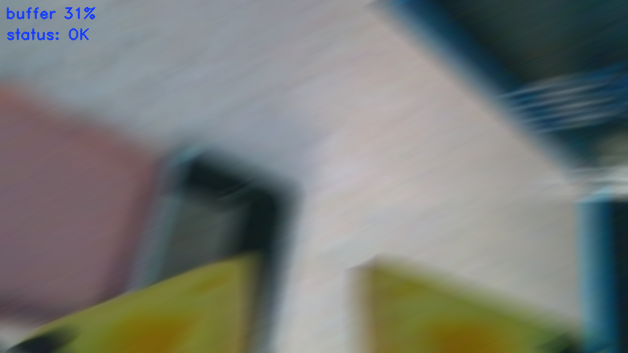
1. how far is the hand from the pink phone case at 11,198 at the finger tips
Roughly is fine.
approximately 13 cm
